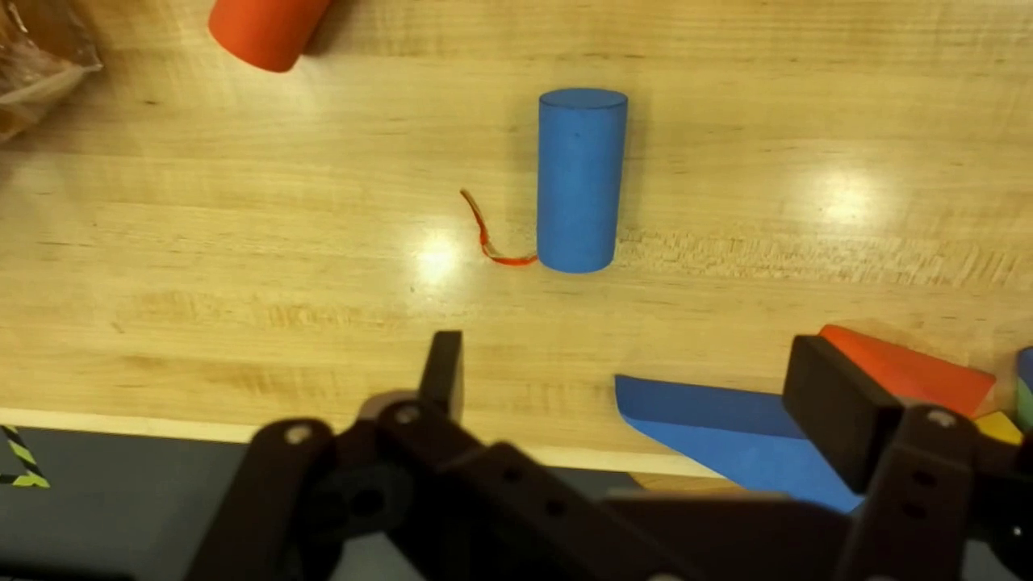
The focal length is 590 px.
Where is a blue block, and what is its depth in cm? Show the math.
Location: (583, 114)
Edge pixels: (538, 180), (620, 182)
Size in pixels = √((620 - 538)² + (182 - 180)²) = 82 px
True size ≈ 3.7 cm
Distance = focal length · true size / size in pixels = 590 · 3.7 / 82 = 26.6 cm
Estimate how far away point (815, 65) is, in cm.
26.4
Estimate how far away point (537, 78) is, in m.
0.278
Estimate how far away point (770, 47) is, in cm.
26.2
